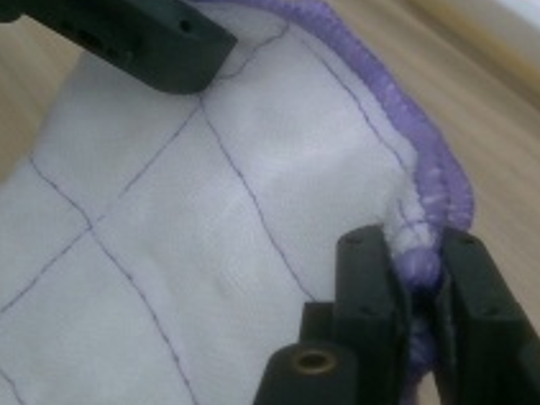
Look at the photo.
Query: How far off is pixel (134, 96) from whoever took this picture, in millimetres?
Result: 164 mm
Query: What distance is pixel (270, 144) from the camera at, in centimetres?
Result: 13 cm
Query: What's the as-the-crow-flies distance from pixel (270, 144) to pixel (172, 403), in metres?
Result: 0.06 m
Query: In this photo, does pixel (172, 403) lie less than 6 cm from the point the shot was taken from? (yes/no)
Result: no
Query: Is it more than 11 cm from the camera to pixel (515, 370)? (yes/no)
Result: no
